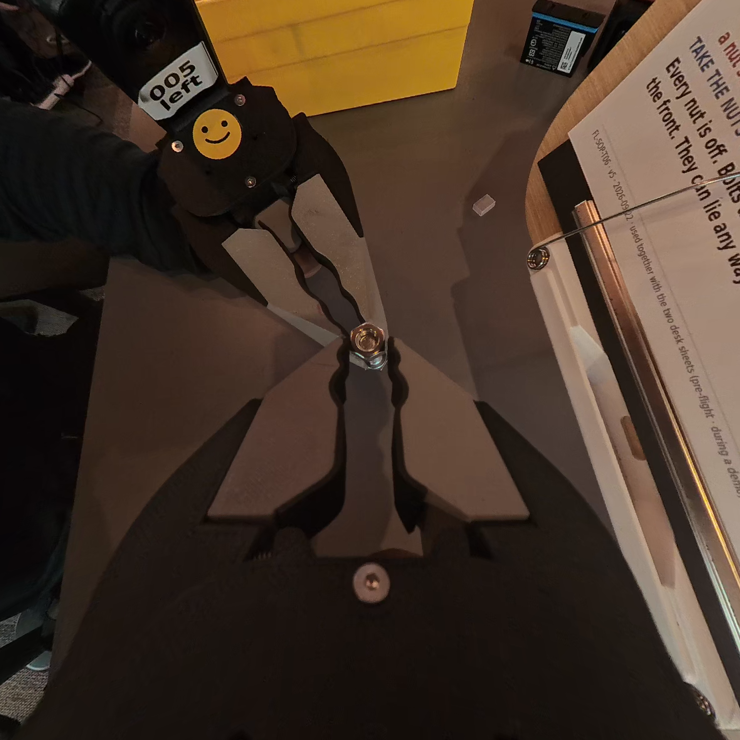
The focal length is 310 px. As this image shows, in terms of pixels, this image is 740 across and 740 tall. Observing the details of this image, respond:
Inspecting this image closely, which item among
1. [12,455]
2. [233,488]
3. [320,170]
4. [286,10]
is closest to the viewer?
[233,488]

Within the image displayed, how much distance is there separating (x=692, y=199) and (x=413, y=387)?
13.2 centimetres

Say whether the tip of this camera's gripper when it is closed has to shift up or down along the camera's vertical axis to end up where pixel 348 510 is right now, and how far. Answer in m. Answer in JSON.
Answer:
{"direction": "down", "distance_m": 0.121}

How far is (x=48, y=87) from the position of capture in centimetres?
142.5

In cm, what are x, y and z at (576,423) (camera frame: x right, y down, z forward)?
(15.0, 3.9, 22.6)

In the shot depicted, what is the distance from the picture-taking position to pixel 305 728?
37 millimetres

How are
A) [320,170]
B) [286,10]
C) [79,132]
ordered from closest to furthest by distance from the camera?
1. [320,170]
2. [286,10]
3. [79,132]

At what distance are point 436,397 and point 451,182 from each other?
0.856 ft

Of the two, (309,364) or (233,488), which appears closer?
(233,488)

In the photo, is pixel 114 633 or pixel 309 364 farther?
pixel 309 364

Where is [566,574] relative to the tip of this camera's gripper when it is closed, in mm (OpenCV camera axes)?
(35, 50, -98)

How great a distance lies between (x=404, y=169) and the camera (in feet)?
0.951

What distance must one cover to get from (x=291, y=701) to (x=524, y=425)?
228mm

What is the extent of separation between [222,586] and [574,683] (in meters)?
0.051

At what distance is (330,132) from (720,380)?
354mm

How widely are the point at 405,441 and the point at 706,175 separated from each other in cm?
15.2

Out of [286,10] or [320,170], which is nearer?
[320,170]

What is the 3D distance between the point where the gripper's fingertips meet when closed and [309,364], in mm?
47

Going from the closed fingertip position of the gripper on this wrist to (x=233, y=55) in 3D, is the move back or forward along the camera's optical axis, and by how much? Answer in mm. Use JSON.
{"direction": "forward", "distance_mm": 102}

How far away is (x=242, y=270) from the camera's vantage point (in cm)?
16.7

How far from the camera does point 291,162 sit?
165 mm

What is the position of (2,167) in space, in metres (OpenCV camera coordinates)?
(-0.310, -0.171, 0.262)

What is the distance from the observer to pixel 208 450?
7.8 centimetres

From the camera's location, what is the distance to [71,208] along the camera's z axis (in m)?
0.271

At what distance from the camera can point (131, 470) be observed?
0.873 ft

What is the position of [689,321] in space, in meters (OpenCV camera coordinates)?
(0.126, -0.019, 0.122)

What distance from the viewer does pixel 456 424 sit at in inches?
3.41
